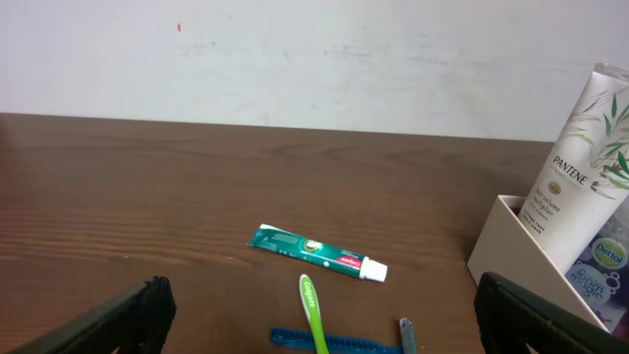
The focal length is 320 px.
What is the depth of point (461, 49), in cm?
54.8
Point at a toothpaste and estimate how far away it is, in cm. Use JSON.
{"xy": [273, 240], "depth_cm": 33.4}
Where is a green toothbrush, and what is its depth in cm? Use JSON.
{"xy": [307, 288], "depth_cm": 27.8}
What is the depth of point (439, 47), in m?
0.55
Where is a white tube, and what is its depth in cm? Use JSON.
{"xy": [580, 191], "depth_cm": 22.3}
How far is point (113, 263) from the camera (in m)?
0.31
